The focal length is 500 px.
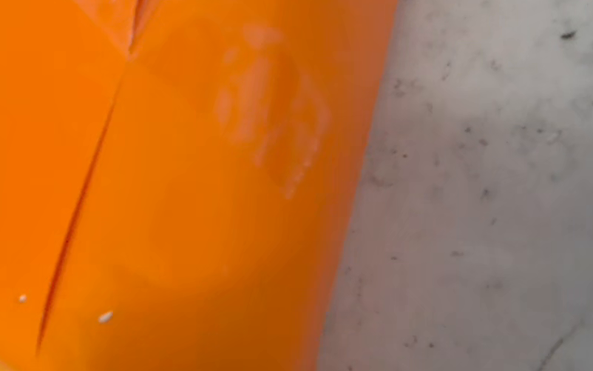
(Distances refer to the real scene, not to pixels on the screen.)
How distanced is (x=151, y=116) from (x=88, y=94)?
1.3 centimetres

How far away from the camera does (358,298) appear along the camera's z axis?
5.73 inches

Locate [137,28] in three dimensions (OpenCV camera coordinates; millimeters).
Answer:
(-28, -25, 82)

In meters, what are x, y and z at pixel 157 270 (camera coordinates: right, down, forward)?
(-0.023, 0.013, 0.080)

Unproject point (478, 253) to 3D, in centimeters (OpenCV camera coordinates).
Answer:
(4.3, 1.6, 13.9)

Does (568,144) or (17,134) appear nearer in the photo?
(17,134)

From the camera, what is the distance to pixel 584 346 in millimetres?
130

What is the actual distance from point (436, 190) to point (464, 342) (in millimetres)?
36

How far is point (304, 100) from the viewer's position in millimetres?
96

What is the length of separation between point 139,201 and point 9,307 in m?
0.031

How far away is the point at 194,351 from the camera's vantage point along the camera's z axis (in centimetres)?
8.4

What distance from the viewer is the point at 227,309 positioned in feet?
0.285

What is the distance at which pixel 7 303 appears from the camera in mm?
81

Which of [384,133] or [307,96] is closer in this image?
[307,96]

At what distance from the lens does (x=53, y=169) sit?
8.2 cm

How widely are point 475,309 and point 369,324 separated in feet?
0.085

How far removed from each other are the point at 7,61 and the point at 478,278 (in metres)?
0.120

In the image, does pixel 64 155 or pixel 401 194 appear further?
pixel 401 194

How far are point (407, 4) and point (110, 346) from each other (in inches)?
4.91

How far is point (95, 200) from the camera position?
0.261ft

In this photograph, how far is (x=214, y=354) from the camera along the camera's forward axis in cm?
8.6
